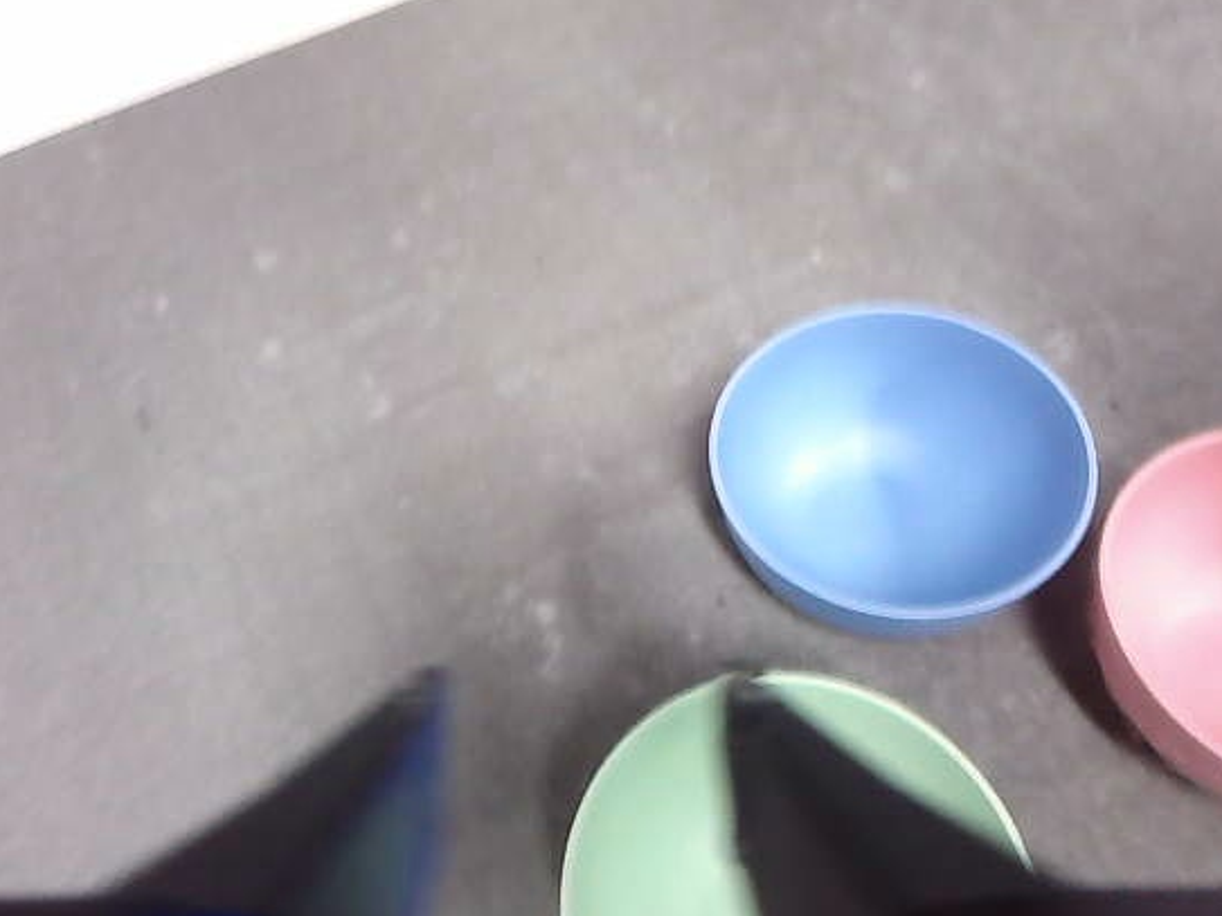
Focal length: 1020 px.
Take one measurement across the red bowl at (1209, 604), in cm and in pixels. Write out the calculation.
Real span ≈ 13.0 cm
Opposite edges: (1187, 439), (1187, 777)
Apparent span = 777 − 439 = 338 px
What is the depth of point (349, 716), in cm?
46.0
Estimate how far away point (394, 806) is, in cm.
10.3
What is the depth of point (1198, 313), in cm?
52.7
